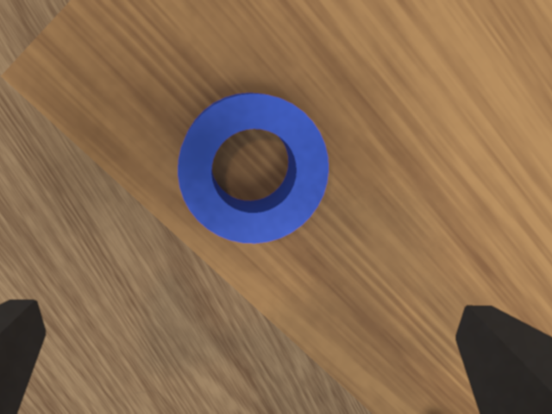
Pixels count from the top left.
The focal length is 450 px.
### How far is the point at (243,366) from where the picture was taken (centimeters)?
21.3 cm

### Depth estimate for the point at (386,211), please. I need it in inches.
7.9 in

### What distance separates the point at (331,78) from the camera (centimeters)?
18.3 cm

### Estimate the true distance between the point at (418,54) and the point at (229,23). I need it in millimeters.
77 mm

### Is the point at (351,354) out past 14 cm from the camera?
yes

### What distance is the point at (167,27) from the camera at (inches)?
6.7 in

